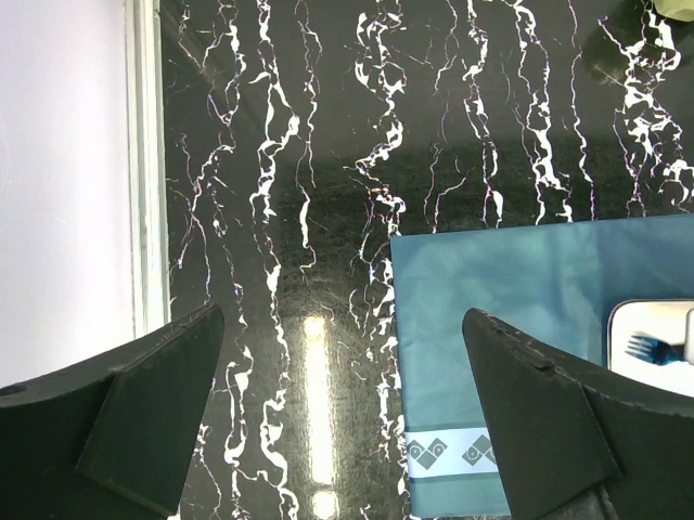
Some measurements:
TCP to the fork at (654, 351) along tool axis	11.5 cm.
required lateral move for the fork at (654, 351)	Right.
